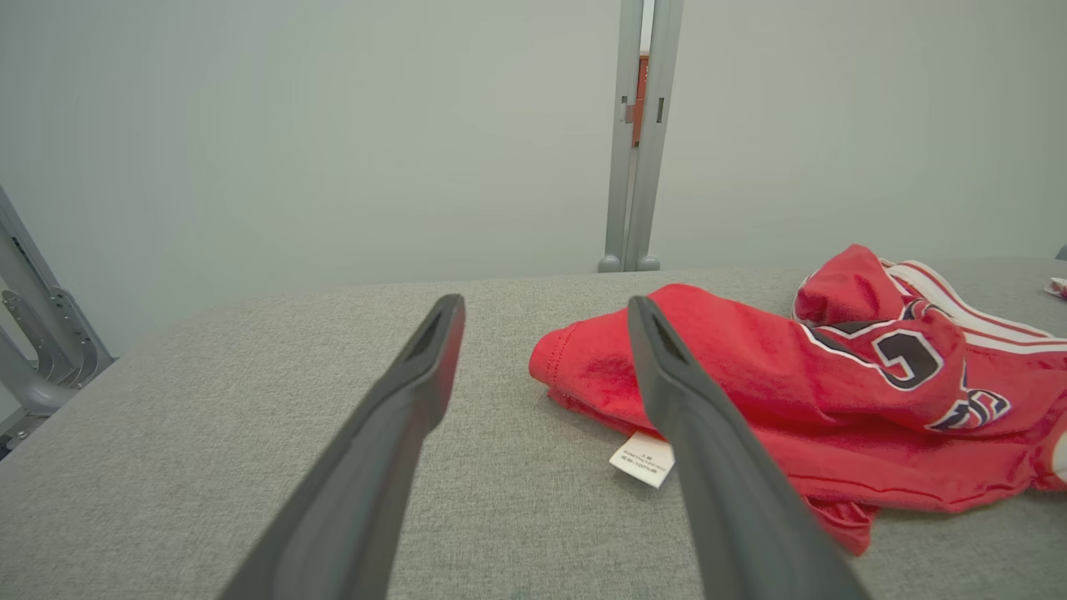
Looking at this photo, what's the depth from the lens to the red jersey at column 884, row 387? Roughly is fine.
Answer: 203 mm
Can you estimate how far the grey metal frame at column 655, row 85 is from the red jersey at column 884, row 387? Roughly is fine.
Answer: 521 mm
